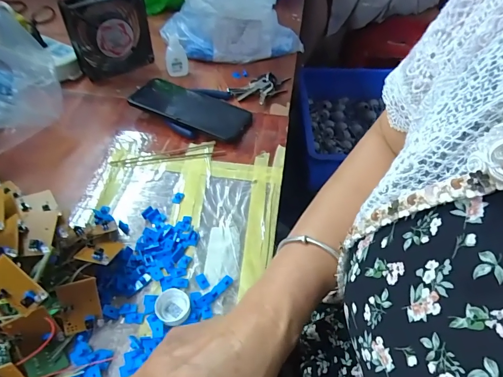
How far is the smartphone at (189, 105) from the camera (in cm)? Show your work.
Opposite edges: (139, 88), (246, 129)
True span across the line of sight ≈ 17.1 cm
Apparent span = √((246 − 139)² + (129 − 88)²) = 115 px
Focal length ≈ 350 px
Depth = focal length × true span ÷ apparent span = 350 × 17.1 ÷ 115 = 52.0 cm
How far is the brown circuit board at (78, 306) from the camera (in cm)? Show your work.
Opposite edges: (74, 281), (85, 330)
True span across the line of sight ≈ 4.4 cm
Apparent span = √((85 − 74)² + (330 − 281)²) = 50 px
Depth = focal length × true span ÷ apparent span = 350 × 4.4 ÷ 50 = 30.8 cm
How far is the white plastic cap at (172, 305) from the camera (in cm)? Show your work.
Opposite edges: (172, 287), (172, 326)
True span across the line of sight ≈ 3.6 cm
Apparent span = 326 − 287 = 39 px
Depth = focal length × true span ÷ apparent span = 350 × 3.6 ÷ 39 = 32.3 cm
